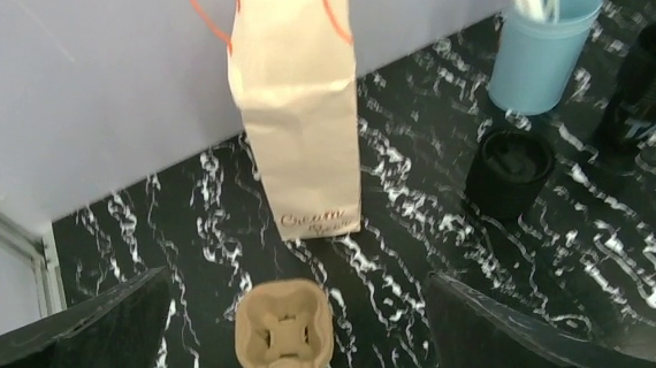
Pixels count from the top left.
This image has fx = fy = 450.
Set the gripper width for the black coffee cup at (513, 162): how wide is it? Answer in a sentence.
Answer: Side to side, the width of the black coffee cup at (513, 162) is about 8.4 cm.
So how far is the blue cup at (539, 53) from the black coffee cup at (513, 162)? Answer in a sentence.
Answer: The distance from the blue cup at (539, 53) to the black coffee cup at (513, 162) is 16.2 cm.
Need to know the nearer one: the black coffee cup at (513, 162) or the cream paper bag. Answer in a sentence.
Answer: Of the black coffee cup at (513, 162) and the cream paper bag, the camera is closer to the cream paper bag.
